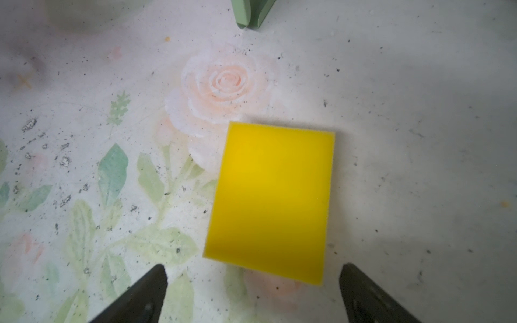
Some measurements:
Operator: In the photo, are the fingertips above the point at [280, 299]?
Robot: yes
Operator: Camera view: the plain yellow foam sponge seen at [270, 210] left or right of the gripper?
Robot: right
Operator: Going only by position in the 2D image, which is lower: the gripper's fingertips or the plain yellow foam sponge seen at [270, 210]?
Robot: the gripper's fingertips
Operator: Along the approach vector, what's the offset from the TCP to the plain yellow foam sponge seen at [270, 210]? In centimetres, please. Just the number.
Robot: 2.7
